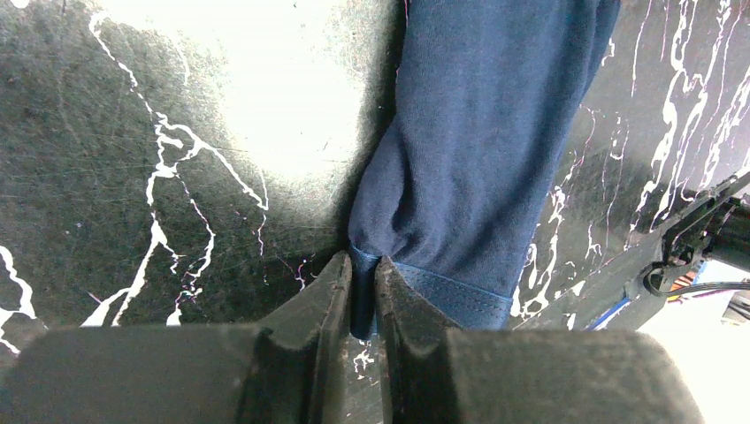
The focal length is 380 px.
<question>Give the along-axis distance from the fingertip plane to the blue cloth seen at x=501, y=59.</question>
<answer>Depth-wise, along the approach, the blue cloth seen at x=501, y=59 lies in front of the fingers by 0.064 meters.</answer>
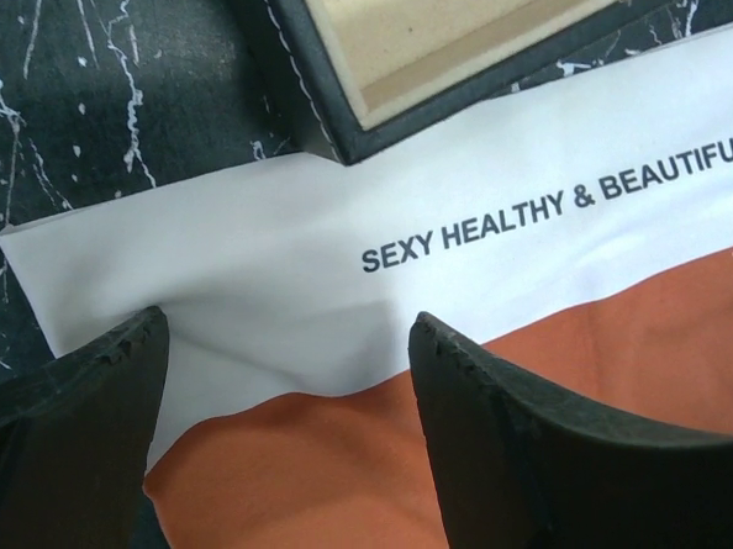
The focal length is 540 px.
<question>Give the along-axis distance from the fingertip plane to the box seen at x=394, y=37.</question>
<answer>Depth-wise, along the approach, the box seen at x=394, y=37 lies in front of the fingers by 0.051 meters.</answer>
